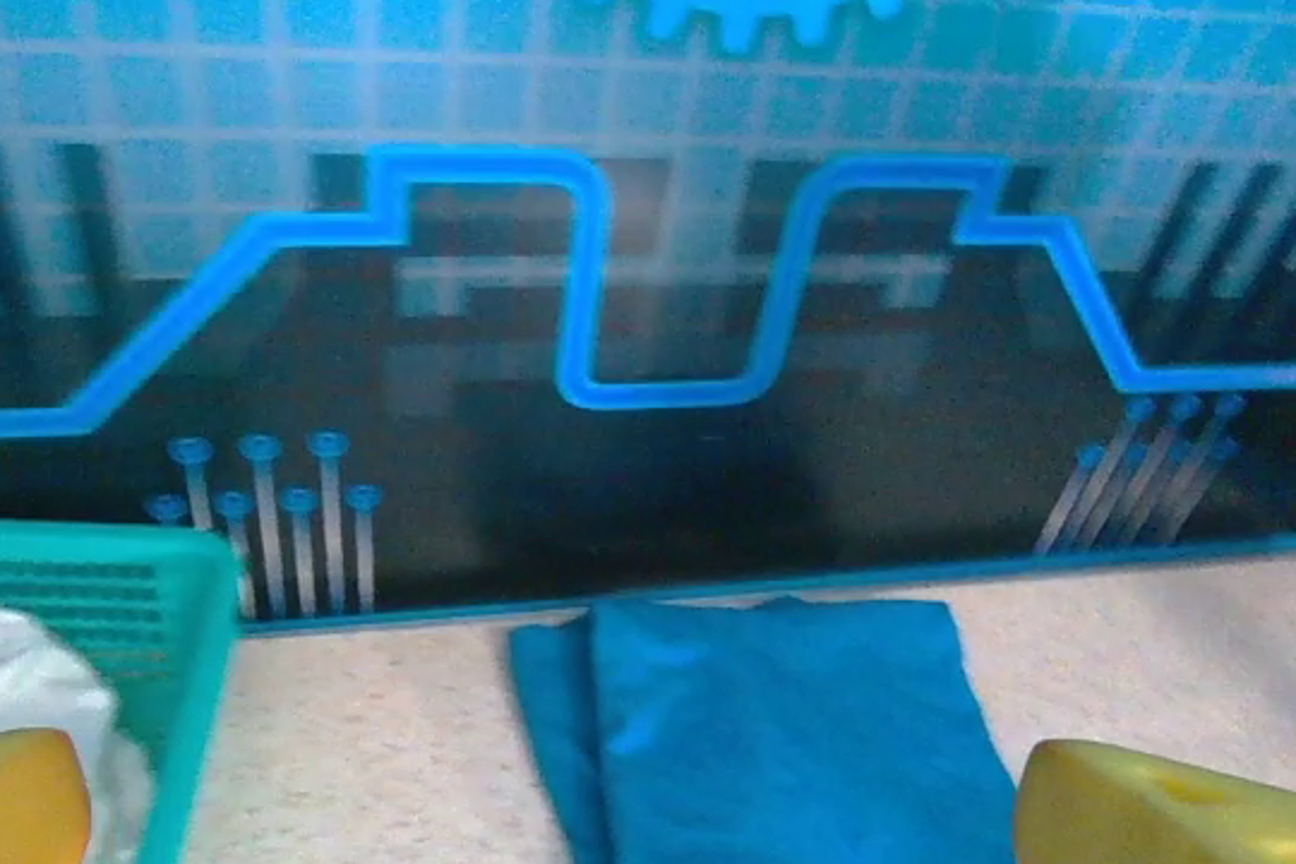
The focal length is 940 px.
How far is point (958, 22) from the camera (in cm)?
44.2
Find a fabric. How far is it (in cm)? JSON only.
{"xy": [776, 781], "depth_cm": 47.6}
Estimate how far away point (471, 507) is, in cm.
57.0
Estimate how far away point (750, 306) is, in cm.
51.8
